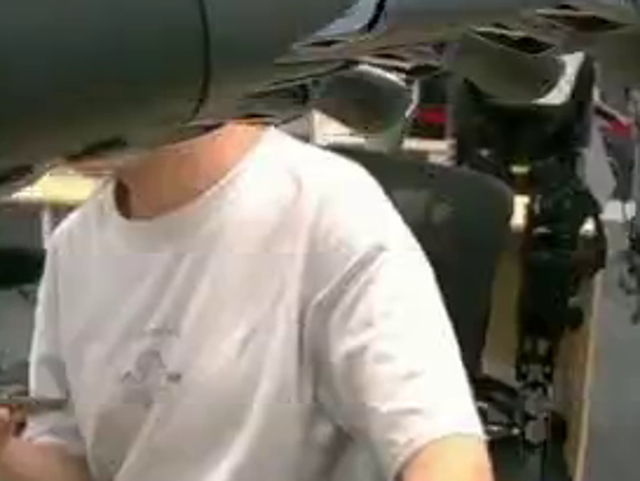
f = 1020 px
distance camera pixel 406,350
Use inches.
It's roughly 29.7 inches from the lens.
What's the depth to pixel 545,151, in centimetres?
Somewhere near 211.4 centimetres.
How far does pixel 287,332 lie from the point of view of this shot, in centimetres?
Close to 83.9 centimetres.
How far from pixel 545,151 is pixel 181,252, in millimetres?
Just about 1396 millimetres.
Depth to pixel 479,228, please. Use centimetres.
About 98.1 centimetres from the camera.
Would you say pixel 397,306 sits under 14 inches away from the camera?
nope
